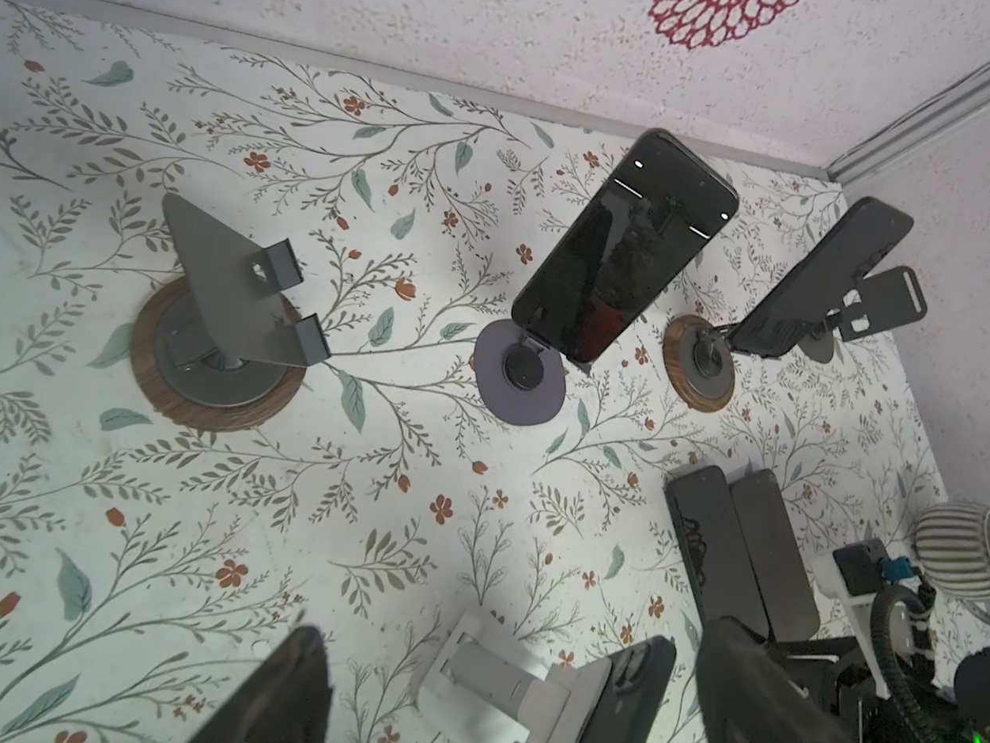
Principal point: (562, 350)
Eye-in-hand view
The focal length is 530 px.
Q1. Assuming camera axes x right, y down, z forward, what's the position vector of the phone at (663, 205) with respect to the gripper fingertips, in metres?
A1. (0.083, -0.129, 0.212)

